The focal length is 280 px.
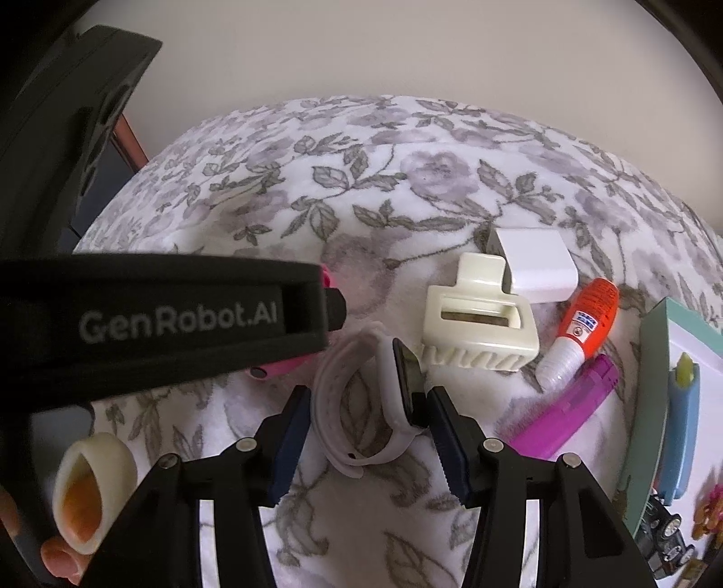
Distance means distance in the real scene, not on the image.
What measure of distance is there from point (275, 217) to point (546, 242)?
194 millimetres

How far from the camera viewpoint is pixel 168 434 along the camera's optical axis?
0.134 metres

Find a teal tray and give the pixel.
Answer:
(651, 385)

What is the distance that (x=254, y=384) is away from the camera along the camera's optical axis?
0.468 ft

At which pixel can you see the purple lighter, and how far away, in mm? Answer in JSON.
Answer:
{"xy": [565, 412], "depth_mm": 100}

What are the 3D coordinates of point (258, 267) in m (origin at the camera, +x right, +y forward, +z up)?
(-0.018, 0.044, 0.009)

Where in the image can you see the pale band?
[371,398]

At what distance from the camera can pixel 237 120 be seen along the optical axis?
15.87 inches

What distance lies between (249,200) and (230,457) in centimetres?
23.3

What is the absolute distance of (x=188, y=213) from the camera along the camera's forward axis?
0.813 feet

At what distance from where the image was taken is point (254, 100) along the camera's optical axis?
16.85 inches

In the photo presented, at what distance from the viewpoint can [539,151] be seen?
8.06 inches

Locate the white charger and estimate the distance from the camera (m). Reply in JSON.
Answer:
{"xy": [533, 263], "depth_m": 0.121}

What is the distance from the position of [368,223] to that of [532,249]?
109 mm

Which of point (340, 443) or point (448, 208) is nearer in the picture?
point (340, 443)

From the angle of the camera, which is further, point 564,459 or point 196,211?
point 196,211

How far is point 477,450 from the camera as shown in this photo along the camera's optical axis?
73 mm

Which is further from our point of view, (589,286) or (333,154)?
(333,154)

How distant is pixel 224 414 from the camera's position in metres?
0.136

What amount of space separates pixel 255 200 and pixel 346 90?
30.1 cm

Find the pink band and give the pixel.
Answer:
[276,369]

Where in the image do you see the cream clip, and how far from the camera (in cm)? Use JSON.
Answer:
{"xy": [479, 326], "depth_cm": 10.8}

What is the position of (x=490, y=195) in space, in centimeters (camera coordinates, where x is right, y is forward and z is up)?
(9.4, 18.1, 9.3)
